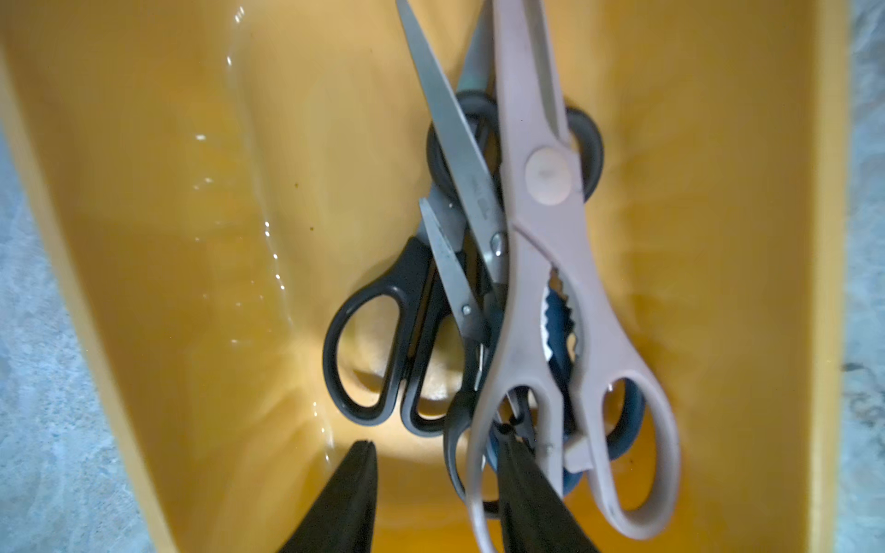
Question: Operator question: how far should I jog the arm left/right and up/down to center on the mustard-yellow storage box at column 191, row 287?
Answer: Left: 80mm; up: 41mm.

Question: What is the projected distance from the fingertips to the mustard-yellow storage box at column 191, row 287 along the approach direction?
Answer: 28mm.

